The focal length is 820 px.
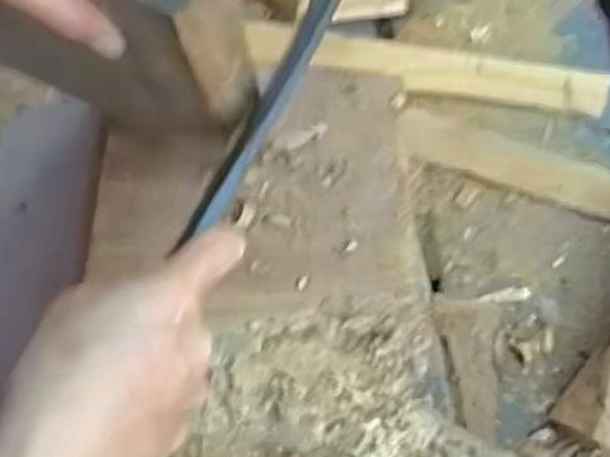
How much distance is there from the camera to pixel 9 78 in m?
0.66

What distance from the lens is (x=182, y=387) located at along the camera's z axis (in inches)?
13.20

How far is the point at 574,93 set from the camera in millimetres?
646

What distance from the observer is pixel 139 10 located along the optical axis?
0.31m

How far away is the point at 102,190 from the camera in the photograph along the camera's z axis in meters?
0.47

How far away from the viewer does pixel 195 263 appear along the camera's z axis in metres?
0.36

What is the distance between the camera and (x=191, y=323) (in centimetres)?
34.6

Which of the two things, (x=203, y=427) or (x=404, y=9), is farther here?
(x=404, y=9)

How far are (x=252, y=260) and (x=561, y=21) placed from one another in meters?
0.37

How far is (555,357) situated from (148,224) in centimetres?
31.3

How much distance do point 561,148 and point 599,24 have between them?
0.12m

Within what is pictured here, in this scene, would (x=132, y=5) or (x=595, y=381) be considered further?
(x=595, y=381)

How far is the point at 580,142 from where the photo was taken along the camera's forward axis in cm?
64.7

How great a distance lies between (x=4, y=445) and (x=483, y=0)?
0.54 m

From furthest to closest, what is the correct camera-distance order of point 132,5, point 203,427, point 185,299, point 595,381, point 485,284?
1. point 485,284
2. point 595,381
3. point 203,427
4. point 185,299
5. point 132,5

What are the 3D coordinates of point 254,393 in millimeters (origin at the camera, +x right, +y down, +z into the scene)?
(-27, 88, 435)

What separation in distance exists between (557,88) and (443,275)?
0.577 feet

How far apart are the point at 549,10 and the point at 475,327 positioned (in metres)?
0.27

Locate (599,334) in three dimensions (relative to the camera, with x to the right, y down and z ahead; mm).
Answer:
(215, 77, 594)

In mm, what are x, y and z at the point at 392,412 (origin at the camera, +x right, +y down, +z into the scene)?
(48, 101, 448)

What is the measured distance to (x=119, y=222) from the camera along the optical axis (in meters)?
0.46

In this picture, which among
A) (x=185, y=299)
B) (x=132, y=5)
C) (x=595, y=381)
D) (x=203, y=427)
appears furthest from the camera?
(x=595, y=381)
